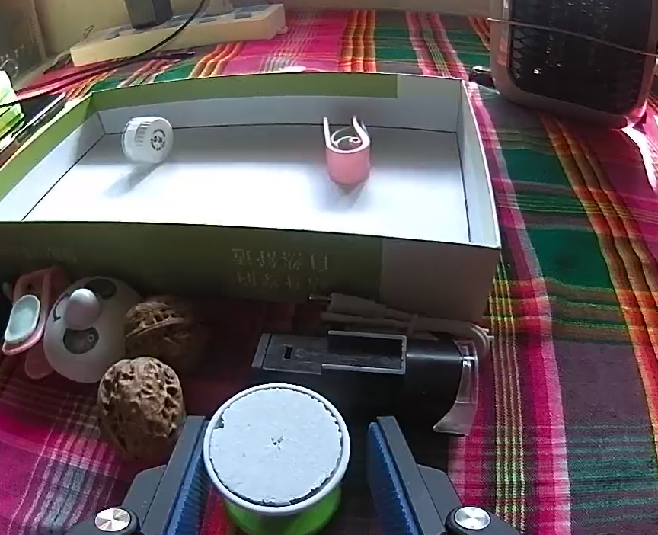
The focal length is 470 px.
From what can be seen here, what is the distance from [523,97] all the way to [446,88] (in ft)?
0.27

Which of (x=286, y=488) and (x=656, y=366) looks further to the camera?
(x=656, y=366)

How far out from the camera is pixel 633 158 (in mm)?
255

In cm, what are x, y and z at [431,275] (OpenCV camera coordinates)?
(3.3, 0.2, 14.9)

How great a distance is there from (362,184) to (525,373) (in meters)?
0.12

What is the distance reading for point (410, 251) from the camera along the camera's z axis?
0.14 metres

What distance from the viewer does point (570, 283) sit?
17.6 centimetres

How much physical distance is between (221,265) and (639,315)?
16.6 cm

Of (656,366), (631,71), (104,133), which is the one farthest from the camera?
(104,133)

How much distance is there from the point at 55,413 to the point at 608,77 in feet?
1.13

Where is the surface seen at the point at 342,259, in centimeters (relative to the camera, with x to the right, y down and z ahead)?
(0.4, -0.3, 15.1)

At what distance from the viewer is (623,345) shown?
15.2 centimetres

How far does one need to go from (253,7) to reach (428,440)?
19.56 inches

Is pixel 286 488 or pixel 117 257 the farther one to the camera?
pixel 117 257

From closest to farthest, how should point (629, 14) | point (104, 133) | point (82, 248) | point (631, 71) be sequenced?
point (82, 248)
point (629, 14)
point (631, 71)
point (104, 133)

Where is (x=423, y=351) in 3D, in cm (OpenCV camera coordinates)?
(2.7, 2.3, 13.0)

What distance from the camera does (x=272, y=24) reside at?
0.44m

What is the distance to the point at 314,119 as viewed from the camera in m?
0.27

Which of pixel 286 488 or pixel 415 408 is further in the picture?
pixel 415 408

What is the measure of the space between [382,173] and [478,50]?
263 millimetres

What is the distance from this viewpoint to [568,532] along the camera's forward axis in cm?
10.6

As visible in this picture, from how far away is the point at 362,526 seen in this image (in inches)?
4.47

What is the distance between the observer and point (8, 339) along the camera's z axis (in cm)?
13.8
